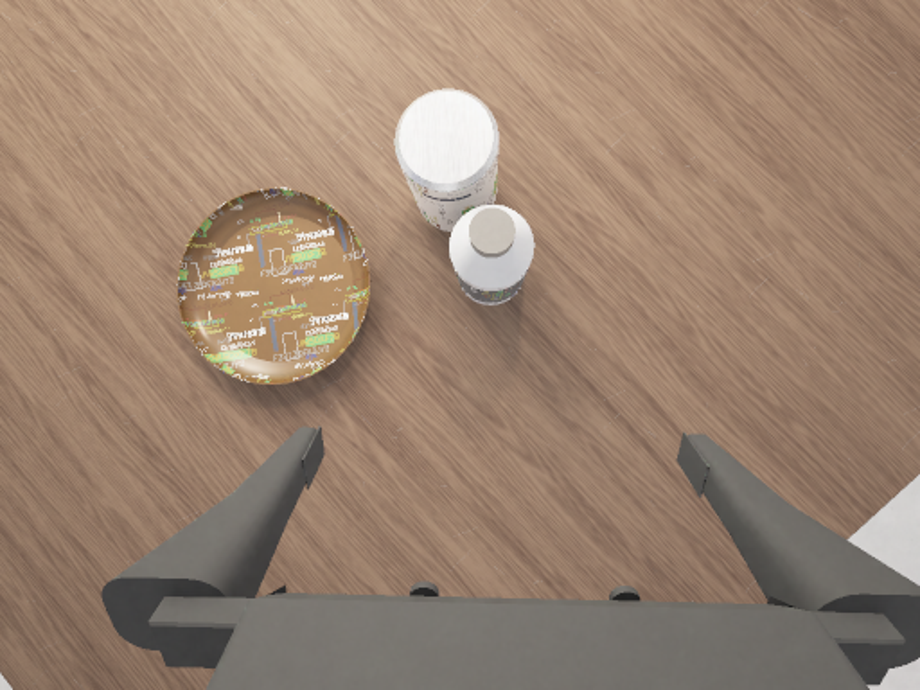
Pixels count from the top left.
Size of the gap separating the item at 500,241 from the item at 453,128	0.5 inches
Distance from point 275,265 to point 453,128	8.5 inches
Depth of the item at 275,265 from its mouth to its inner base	0.7 inches
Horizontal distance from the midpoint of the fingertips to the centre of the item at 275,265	8.6 inches
